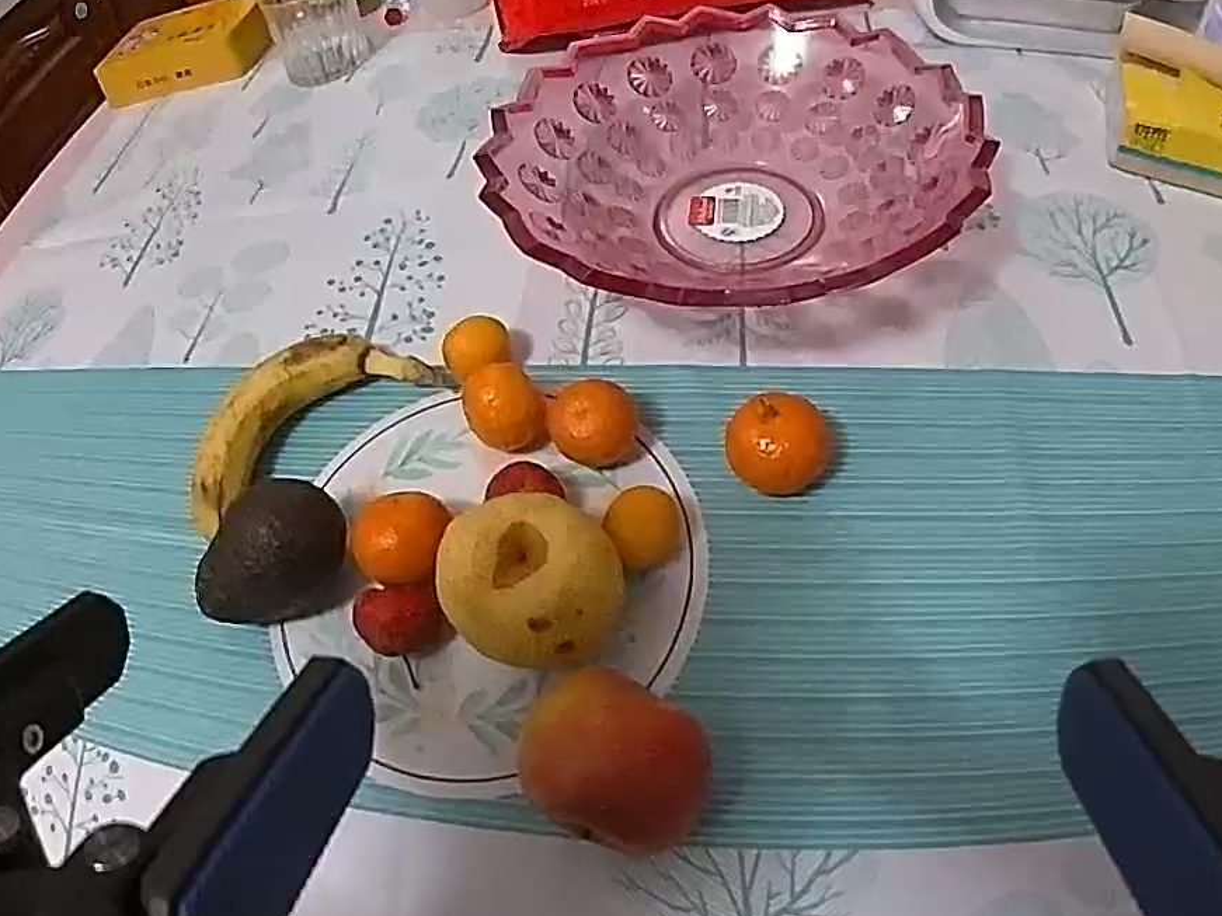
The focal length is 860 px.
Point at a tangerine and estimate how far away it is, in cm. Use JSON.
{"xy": [779, 436], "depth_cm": 35.8}
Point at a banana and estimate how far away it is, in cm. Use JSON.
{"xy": [319, 368], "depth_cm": 40.9}
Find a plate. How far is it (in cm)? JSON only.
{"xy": [451, 710], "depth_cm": 32.6}
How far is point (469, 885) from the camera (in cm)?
28.3
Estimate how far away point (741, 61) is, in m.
0.53
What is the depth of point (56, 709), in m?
0.10
